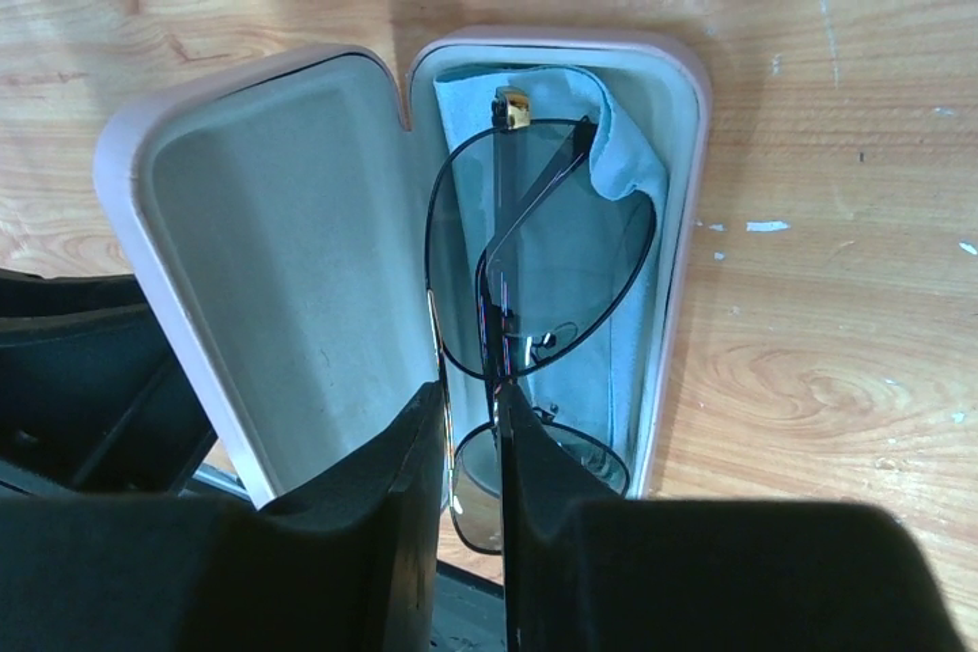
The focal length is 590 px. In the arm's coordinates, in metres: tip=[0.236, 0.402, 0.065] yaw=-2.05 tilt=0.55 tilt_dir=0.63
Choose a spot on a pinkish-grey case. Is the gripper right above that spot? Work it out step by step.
Pinkish-grey case: pixel (280, 231)
Spot straight below the gripper: (510, 355)
Offset right in the image ≈ -0.045 m
Offset up in the image ≈ 0.041 m
Image right, in the arm's axes = (cos(yaw), sin(yaw)) = (cos(-2.05), sin(-2.05)) = (-0.461, -0.887)
Image up, in the arm's axes = (-sin(yaw), cos(yaw)) = (0.887, -0.461)
Move = offset right · image right + offset up · image up = -0.045 · (-0.461, -0.887) + 0.041 · (0.887, -0.461) = (0.057, 0.021) m
New position = tip + move = (0.236, 0.402) + (0.057, 0.021) = (0.293, 0.423) m
Length of the move = √(0.057² + 0.021²) = 0.061 m
Lined up (within 0.02 m)? 0.061 ≥ 0.02, so no
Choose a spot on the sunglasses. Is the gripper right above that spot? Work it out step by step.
Sunglasses: pixel (565, 272)
Spot straight below the gripper: (510, 355)
Offset right in the image ≈ 0.010 m
Offset up in the image ≈ 0.026 m
Image right, in the arm's axes = (cos(yaw), sin(yaw)) = (cos(-2.05), sin(-2.05)) = (-0.461, -0.887)
Image up, in the arm's axes = (-sin(yaw), cos(yaw)) = (0.887, -0.461)
Move = offset right · image right + offset up · image up = 0.010 · (-0.461, -0.887) + 0.026 · (0.887, -0.461) = (0.018, -0.021) m
New position = tip + move = (0.236, 0.402) + (0.018, -0.021) = (0.254, 0.381) m
Length of the move = √(0.018² + (-0.021)²) = 0.028 m
Lined up (within 0.02 m)? 0.028 ≥ 0.02, so no
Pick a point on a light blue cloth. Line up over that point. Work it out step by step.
Light blue cloth: pixel (607, 151)
Spot straight below the gripper: (510, 355)
Offset right in the image ≈ 0.019 m
Offset up in the image ≈ 0.059 m
Image right, in the arm's axes = (cos(yaw), sin(yaw)) = (cos(-2.05), sin(-2.05)) = (-0.461, -0.887)
Image up, in the arm's axes = (-sin(yaw), cos(yaw)) = (0.887, -0.461)
Move = offset right · image right + offset up · image up = 0.019 · (-0.461, -0.887) + 0.059 · (0.887, -0.461) = (0.044, -0.044) m
New position = tip + move = (0.236, 0.402) + (0.044, -0.044) = (0.280, 0.358) m
Length of the move = √(0.044² + (-0.044)²) = 0.062 m
Lined up before moving (within 0.02 m)? 0.062 ≥ 0.02, so no
